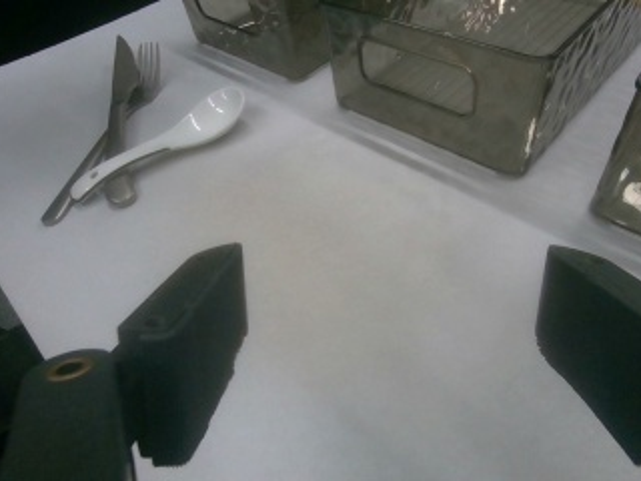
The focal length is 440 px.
Operator: the depth at the spot at [451, 69] (mm)? Roughly is fine.
Robot: 230
Operator: Can you measure the spot at [487, 117] to the spot at [343, 53] (mm)? Roughly is fine.
Robot: 107
Operator: Camera-to-spot at [351, 159] range (mm)? Roughly is fine.
Robot: 288
Operator: please estimate depth for the spot at [153, 37]
Answer in mm. Roughly is fine.
Robot: 456
